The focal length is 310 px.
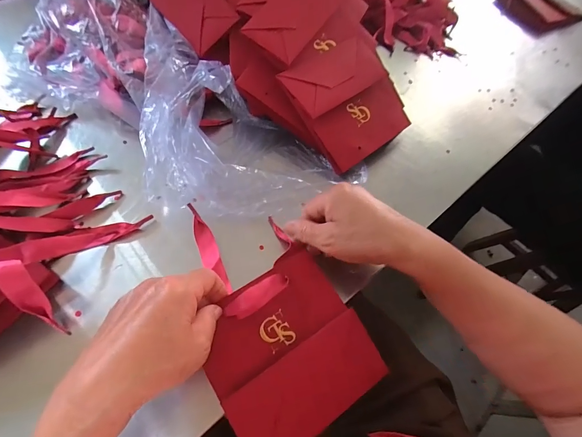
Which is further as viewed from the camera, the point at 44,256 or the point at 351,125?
the point at 351,125

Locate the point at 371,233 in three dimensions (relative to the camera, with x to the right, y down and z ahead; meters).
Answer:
(0.068, 0.012, 0.264)

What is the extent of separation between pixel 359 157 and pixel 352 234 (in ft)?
0.499

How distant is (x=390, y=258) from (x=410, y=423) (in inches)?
10.51

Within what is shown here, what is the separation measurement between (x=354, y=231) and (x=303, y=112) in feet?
0.579

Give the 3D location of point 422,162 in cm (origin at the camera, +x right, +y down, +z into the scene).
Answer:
(17.5, -7.5, 41.7)

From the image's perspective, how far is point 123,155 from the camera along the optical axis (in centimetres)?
39.6

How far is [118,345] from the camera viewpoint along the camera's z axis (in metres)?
0.195

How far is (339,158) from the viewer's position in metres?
0.379

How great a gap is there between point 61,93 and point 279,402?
442 mm

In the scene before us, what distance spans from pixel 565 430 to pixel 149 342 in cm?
33.1

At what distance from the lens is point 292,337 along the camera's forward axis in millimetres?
290

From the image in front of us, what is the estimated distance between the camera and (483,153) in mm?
436

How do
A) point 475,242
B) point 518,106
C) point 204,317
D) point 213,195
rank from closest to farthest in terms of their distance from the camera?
point 204,317
point 213,195
point 518,106
point 475,242

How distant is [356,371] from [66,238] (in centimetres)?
30.4

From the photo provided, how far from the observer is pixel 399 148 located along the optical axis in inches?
17.21

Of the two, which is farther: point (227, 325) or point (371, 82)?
point (371, 82)

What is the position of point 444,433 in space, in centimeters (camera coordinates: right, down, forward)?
(19.2, 26.9, 39.2)

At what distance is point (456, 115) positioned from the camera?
0.476 m

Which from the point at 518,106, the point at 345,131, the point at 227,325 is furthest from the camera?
the point at 518,106

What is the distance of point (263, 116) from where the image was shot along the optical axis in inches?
16.47

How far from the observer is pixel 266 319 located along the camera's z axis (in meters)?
0.290

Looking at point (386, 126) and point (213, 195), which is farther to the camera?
point (386, 126)
